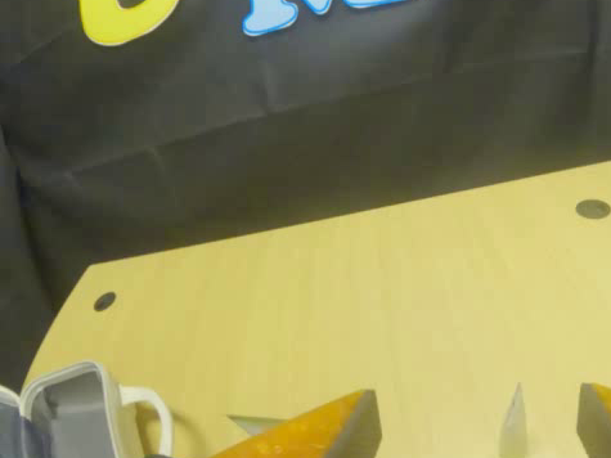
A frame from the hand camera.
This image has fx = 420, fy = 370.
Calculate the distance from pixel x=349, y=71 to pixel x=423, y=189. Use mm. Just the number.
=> 303
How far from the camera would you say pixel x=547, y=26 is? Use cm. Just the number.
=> 57.6
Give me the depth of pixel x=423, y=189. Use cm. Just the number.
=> 79.4
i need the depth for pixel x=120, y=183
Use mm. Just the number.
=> 959
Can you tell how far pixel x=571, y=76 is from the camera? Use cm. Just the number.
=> 60.8
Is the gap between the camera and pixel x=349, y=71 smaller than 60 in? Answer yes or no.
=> yes
